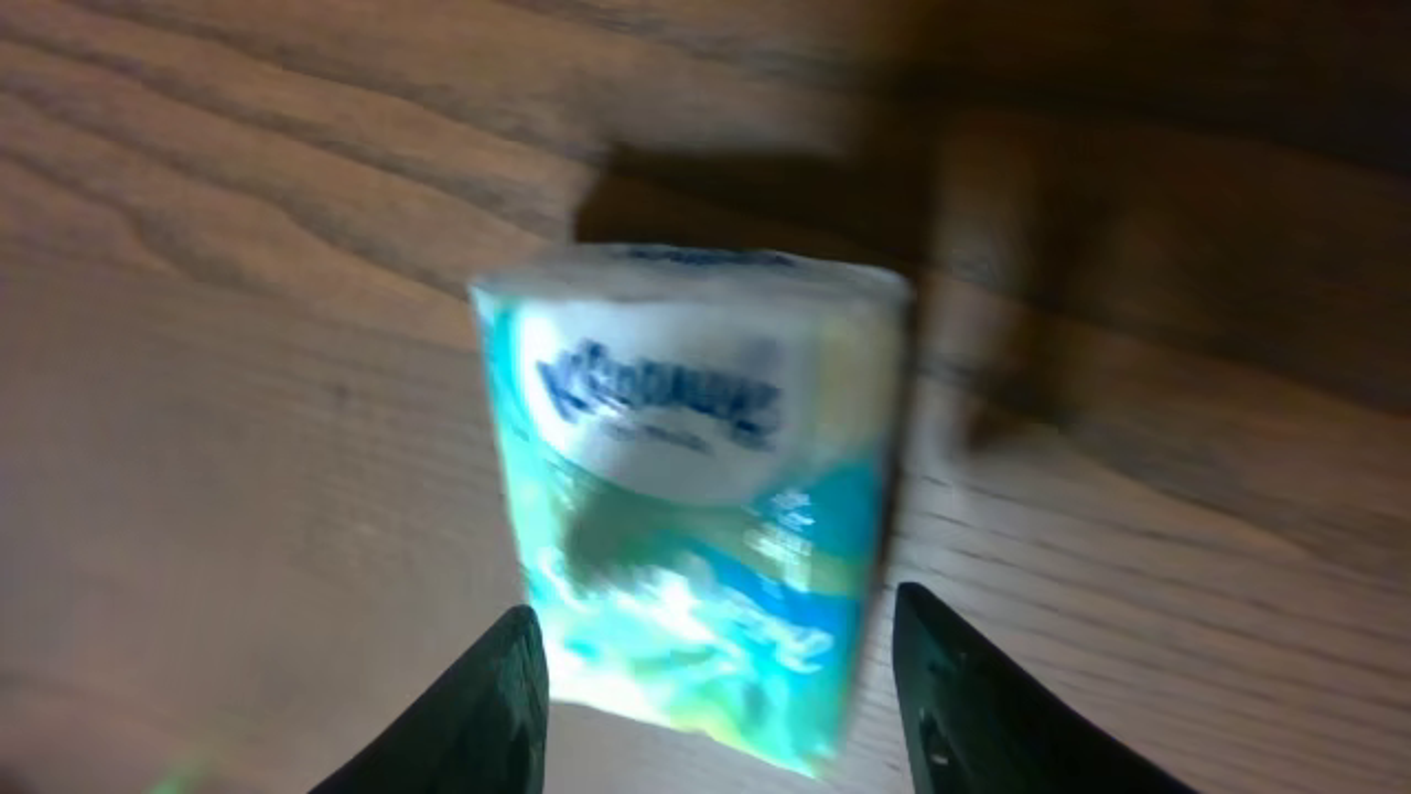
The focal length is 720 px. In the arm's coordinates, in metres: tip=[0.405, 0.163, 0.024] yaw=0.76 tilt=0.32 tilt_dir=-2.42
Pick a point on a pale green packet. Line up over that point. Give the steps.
Pale green packet: pixel (693, 367)
Going straight down, the gripper lands at: (701, 647)
Gap right in the picture ~ -0.001 m
Gap up in the picture ~ 0.040 m
Picture right, in the arm's axes = (cos(yaw), sin(yaw)) = (cos(0.76), sin(0.76)) = (0.725, 0.689)
Picture up, in the arm's axes = (-sin(yaw), cos(yaw)) = (-0.689, 0.725)
Move = gap right * picture right + gap up * picture up = -0.001 * (0.725, 0.689) + 0.040 * (-0.689, 0.725) = (-0.028, 0.028) m
New position = tip + move = (0.405, 0.163) + (-0.028, 0.028) = (0.377, 0.191) m
Length of the move = sqrt((-0.028)**2 + 0.028**2) = 0.040 m
Lined up to begin with (within 0.02 m)? 0.040 >= 0.02, so no
